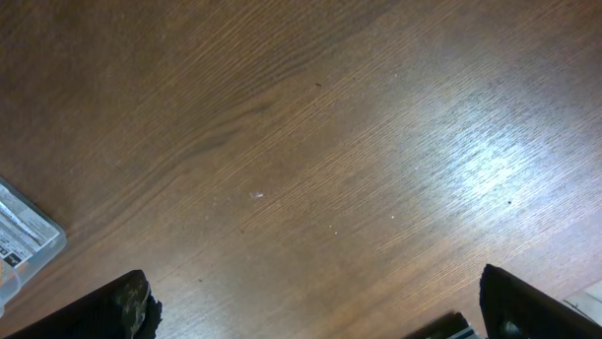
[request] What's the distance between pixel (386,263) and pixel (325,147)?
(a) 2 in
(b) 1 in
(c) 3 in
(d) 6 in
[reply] (d)
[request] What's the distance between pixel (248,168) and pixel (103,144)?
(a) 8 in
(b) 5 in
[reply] (b)
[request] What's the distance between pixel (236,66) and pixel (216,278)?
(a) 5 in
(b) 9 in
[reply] (b)
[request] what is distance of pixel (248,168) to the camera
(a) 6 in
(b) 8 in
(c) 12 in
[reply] (c)
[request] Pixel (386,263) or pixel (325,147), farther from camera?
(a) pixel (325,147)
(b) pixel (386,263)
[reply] (b)
